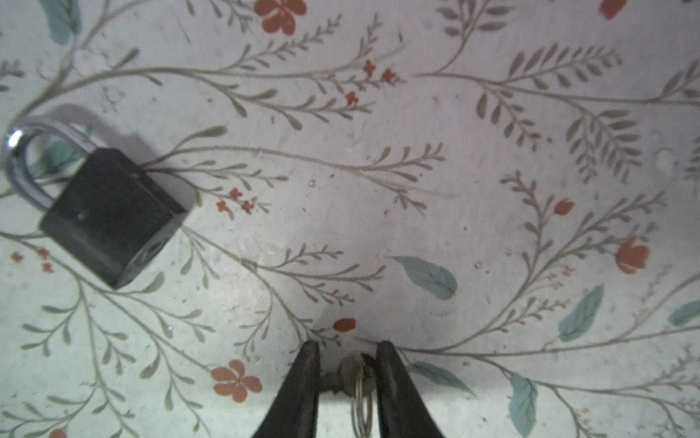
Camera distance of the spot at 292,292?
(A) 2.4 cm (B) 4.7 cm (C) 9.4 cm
(C) 9.4 cm
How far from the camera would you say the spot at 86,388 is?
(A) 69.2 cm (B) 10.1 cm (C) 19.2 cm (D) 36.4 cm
(B) 10.1 cm
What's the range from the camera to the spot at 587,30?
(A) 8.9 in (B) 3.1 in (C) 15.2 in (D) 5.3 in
(B) 3.1 in
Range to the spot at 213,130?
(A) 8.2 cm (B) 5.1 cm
(A) 8.2 cm
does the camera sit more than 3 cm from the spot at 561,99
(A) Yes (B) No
(A) Yes
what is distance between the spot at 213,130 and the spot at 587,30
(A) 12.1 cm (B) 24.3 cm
(A) 12.1 cm
